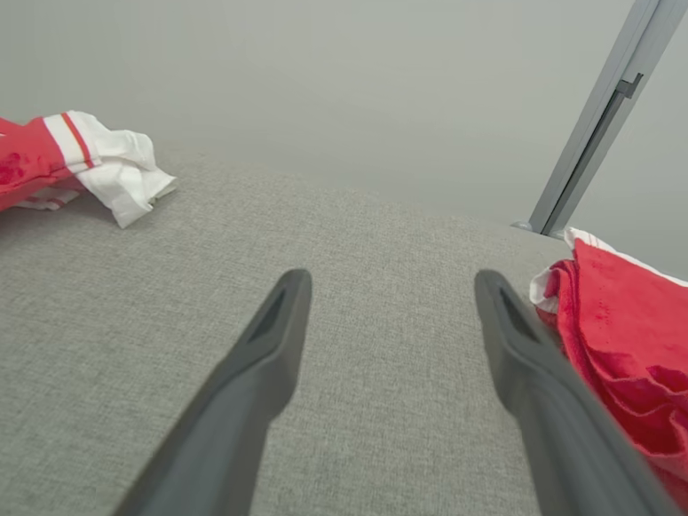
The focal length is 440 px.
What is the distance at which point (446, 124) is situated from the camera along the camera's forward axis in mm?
631

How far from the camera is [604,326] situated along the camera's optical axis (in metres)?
0.198

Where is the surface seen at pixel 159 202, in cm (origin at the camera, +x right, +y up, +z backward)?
(-12.5, 3.8, -31.6)

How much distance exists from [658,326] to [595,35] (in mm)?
491

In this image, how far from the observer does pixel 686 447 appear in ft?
0.457

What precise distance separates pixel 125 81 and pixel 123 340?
0.631 meters

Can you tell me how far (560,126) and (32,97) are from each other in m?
0.847

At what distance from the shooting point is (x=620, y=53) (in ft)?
1.740

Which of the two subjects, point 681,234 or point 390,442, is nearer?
point 390,442

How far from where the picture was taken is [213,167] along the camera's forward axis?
0.377 metres

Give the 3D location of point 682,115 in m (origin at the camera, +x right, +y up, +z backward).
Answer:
(0.481, 0.206, -0.552)

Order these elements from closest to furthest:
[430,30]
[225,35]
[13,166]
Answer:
[13,166] < [430,30] < [225,35]

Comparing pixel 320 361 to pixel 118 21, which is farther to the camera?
pixel 118 21

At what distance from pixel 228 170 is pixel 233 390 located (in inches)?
12.86

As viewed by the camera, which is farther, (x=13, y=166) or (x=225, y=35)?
(x=225, y=35)

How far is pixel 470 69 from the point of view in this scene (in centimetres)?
58.5

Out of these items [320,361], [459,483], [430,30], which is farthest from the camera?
[430,30]

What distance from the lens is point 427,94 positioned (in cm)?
61.4

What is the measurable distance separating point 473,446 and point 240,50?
24.75 inches

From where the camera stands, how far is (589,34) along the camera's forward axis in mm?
526

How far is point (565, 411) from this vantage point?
6.3cm

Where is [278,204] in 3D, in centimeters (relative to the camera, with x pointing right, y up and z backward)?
(-4.9, 4.1, -34.4)

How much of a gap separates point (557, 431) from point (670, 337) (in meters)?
0.192
